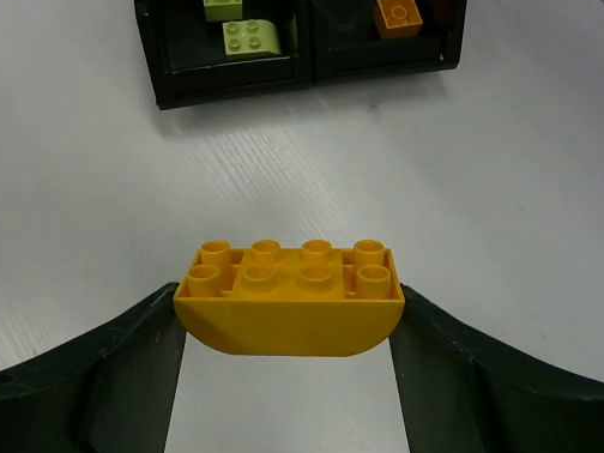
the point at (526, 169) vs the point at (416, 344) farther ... point at (526, 169)
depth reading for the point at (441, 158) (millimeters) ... 385
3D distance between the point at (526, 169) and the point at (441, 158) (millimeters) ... 71
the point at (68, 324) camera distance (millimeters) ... 321
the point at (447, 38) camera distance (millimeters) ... 366
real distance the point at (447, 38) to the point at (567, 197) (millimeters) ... 158
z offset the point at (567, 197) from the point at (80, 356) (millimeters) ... 298
